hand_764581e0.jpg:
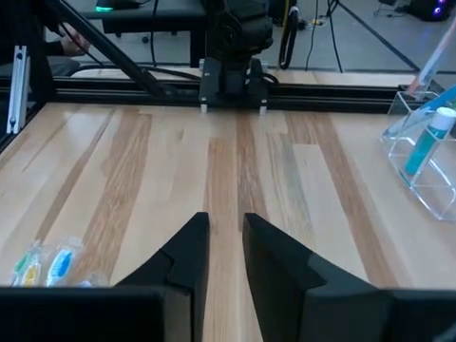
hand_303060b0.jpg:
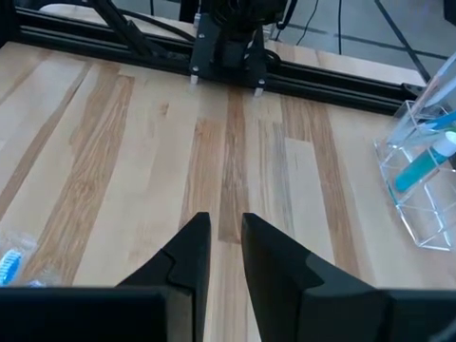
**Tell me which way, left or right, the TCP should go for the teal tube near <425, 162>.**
right

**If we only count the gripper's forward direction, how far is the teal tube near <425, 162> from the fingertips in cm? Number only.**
26.5

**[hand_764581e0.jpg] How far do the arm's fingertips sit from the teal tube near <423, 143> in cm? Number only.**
41.9

